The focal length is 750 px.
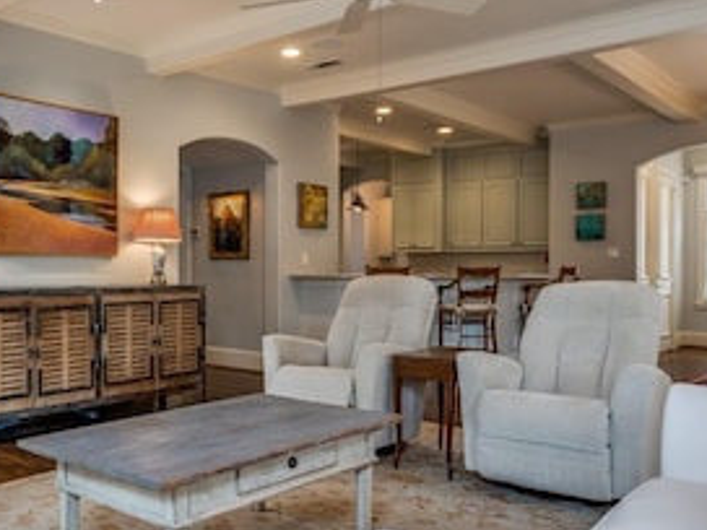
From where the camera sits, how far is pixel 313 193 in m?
7.83

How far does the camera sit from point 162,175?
6003mm

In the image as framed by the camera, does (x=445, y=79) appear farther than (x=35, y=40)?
Yes

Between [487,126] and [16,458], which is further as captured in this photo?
[487,126]

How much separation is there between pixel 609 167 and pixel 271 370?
6039mm

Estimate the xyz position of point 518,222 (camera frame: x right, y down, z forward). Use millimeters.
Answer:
(2072, -558, 10487)

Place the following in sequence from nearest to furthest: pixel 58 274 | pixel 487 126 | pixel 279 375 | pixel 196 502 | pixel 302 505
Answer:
pixel 196 502 → pixel 302 505 → pixel 279 375 → pixel 58 274 → pixel 487 126

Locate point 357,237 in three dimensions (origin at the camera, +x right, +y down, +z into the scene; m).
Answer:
(-0.03, -0.39, 11.19)

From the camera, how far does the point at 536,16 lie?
218 inches

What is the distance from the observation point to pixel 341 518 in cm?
322

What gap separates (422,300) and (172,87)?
3.06 meters

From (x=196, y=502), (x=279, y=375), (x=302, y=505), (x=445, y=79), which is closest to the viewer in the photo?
(x=196, y=502)

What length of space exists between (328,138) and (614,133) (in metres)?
3.36

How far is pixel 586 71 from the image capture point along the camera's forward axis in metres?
6.61

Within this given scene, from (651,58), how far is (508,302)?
237 centimetres

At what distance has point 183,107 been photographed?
246 inches

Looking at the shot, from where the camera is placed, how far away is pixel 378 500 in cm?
350

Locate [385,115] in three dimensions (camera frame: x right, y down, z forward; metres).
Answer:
(0.30, -1.69, 8.73)

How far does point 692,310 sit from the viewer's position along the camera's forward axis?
11.0 meters

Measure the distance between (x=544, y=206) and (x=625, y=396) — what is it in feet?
23.3

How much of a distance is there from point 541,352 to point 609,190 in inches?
223

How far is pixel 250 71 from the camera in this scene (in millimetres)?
6566

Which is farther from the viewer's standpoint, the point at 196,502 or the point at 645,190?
the point at 645,190
